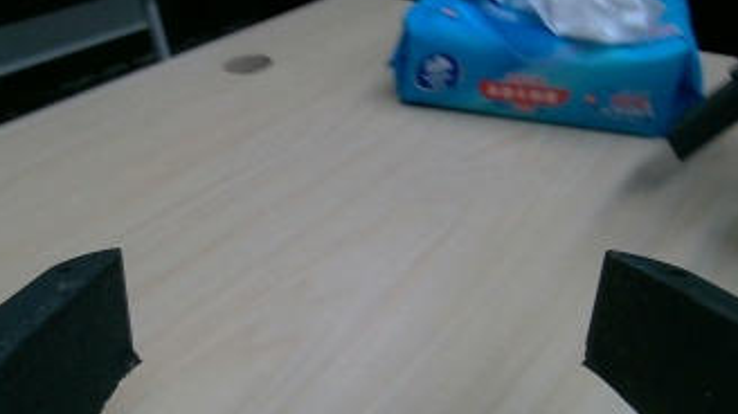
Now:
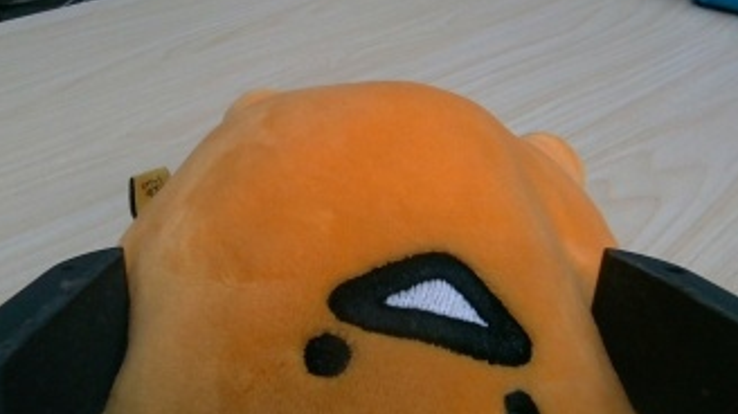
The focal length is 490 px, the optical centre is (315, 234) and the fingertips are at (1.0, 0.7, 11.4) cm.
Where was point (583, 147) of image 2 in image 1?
[243, 289]
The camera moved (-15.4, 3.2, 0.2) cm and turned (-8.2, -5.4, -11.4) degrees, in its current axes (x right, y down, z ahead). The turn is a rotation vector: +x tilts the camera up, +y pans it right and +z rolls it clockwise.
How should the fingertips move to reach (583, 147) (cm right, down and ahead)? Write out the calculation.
Match in image 1: (243, 289)
Lens distortion: small
Corrected for the turn = (243, 289) rotated by (8.2, 5.4, 11.4) degrees = (287, 208)
Disparity in x = 287 − 583 = -296 px
Pixels from centre = 287 − 315 = -28 px
Depth = (focal length × move right − pixels from centre × move ahead) / disparity = (490 × (-15.4) − (-28) × 0.2) / (-296) = (-7546 − (-5.6)) / (-296) = -7540.4 / (-296) = 25.5 cm
Right of the camera ≈ 14.1 cm
Down from the camera ≈ -4.6 cm
Offset = (right, down, depth) − fingertips = (14.1, -4.6, 25.5) − (1.0, 0.7, 11.4) = (13.1, -5.3, 14.1) cm
If I closed now, would that point be between the fingertips? no
